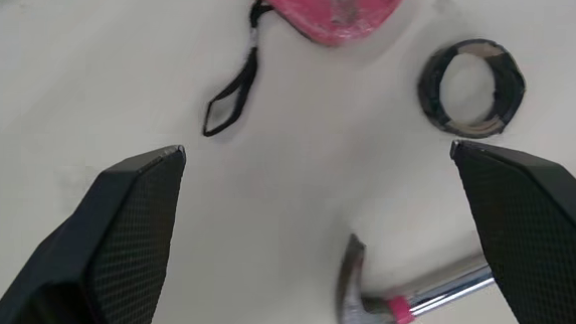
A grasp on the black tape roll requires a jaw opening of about 0.044 metres.
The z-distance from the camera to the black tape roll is 0.173 metres.
